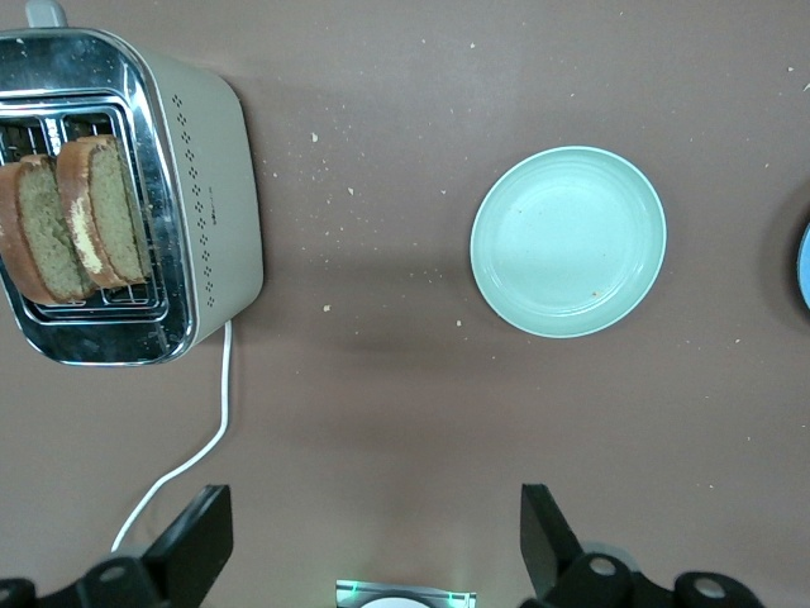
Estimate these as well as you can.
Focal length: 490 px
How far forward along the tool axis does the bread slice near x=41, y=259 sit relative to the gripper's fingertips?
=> 17.6 centimeters.
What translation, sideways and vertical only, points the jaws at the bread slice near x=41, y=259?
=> Shift 24.2 centimeters to the left and 8.2 centimeters up.
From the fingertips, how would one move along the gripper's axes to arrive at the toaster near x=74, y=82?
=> About 21.9 centimeters to the left, 20.2 centimeters up and 18.6 centimeters forward.
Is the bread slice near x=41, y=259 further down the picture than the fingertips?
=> No.
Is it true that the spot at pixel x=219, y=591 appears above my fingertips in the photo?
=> No.
